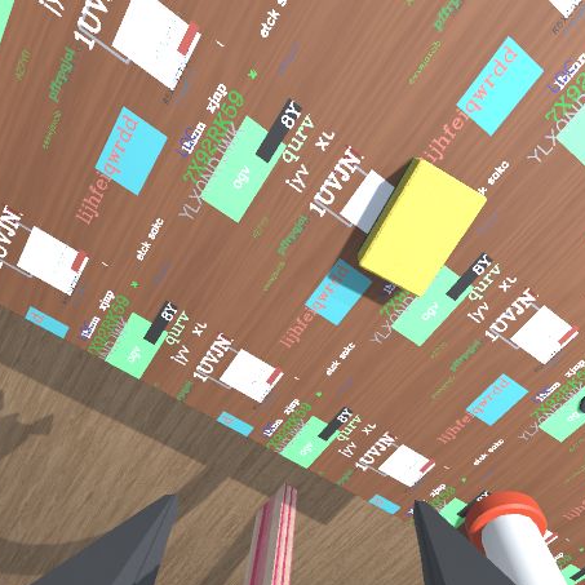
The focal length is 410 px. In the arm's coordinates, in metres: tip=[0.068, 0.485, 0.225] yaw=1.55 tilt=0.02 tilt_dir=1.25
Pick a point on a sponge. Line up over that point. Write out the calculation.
Sponge: at (419, 226)
Going straight down, the gripper lands at: (318, 252)
Offset right in the image ≈ 0.078 m
Offset up in the image ≈ 0.032 m
Image right, in the arm's axes = (cos(yaw), sin(yaw)) = (cos(1.55), sin(1.55)) = (0.021, 1.000)
Image up, in the arm's axes = (-sin(yaw), cos(yaw)) = (-1.000, 0.021)
Move = offset right * image right + offset up * image up = 0.078 * (0.021, 1.000) + 0.032 * (-1.000, 0.021) = (-0.030, 0.079) m
Target = tip + move = (0.068, 0.485) + (-0.030, 0.079) = (0.038, 0.564) m
Distance to move = sqrt((-0.030)^2 + 0.079^2) = 0.085 m
Lined up before the move (within 0.02 m)? 0.085 >= 0.02, so no
